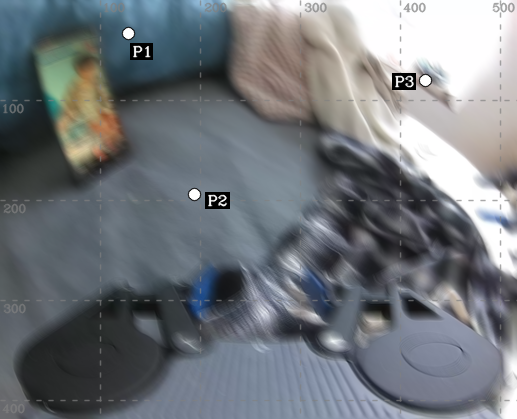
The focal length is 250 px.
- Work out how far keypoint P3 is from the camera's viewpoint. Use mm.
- 1226 millimeters
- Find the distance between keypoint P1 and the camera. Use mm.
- 202 millimeters
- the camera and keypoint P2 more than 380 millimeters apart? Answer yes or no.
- no
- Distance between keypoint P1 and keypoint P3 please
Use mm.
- 1780 millimeters
